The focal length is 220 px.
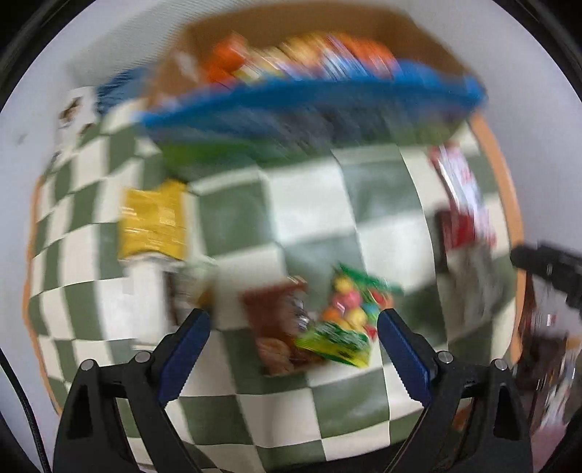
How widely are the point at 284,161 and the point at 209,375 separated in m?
0.198

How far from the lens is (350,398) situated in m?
0.153

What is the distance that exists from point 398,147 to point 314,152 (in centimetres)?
8.4

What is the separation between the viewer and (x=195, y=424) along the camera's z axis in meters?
0.147

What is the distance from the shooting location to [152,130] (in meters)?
0.126

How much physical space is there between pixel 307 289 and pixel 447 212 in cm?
14.6

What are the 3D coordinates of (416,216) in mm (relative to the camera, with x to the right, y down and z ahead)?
(110, -24, 172)

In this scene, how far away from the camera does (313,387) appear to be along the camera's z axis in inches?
6.18

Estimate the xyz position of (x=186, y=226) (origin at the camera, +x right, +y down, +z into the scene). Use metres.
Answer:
(-0.091, -0.015, 0.182)

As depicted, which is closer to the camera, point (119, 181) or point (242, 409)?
point (242, 409)

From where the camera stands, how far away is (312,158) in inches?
7.37

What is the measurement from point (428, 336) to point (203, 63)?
1.195ft

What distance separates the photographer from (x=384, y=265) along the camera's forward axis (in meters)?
0.170

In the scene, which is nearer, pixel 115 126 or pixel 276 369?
pixel 276 369

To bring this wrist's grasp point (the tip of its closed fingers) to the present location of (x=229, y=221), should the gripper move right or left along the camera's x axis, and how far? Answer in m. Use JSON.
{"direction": "left", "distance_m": 0.050}

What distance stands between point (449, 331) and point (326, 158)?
193 millimetres

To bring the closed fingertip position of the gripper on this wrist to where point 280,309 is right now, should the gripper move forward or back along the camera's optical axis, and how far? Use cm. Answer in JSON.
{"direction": "forward", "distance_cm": 3.9}

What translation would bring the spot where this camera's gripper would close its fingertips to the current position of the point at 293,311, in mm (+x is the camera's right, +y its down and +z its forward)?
(2, 17, 38)

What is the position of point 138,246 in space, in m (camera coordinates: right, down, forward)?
(-0.133, 0.002, 0.165)

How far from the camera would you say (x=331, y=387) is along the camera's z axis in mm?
156

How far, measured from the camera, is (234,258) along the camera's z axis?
0.582ft

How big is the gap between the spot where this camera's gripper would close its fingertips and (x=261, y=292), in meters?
0.048

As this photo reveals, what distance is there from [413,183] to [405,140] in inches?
1.82

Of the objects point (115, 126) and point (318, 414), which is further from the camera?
point (115, 126)

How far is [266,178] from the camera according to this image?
0.186m
